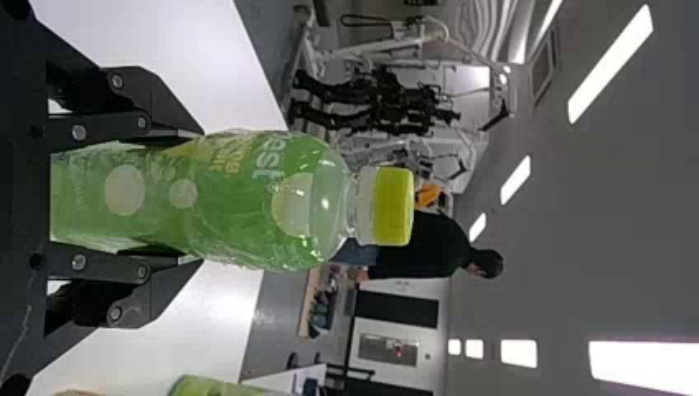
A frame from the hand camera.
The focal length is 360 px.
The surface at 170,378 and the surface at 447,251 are 2.2 m apart.
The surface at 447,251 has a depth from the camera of 2.3 m.
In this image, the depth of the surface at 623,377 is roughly 2.5 m.
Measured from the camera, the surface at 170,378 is 0.3 m away.
